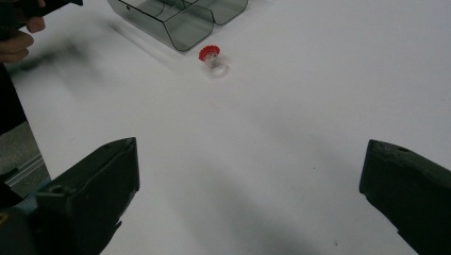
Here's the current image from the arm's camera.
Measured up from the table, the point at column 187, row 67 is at 0.0 centimetres.
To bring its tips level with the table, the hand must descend 5.9 centimetres.
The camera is 15.4 centimetres above the table.
